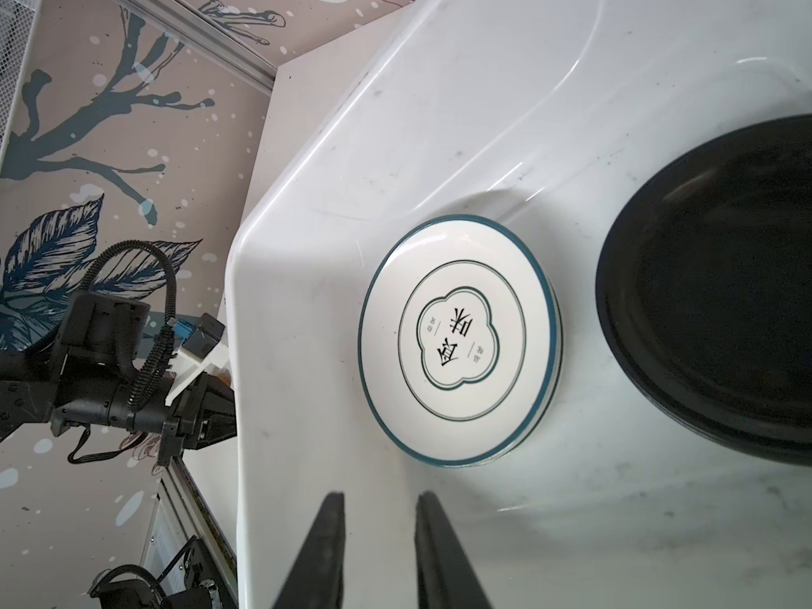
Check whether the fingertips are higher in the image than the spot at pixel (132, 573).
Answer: Yes.
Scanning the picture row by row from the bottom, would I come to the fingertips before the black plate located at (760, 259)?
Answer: Yes.
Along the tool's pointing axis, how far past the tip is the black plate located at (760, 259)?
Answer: 11.4 cm forward.
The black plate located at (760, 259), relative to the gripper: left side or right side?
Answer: My answer: right.
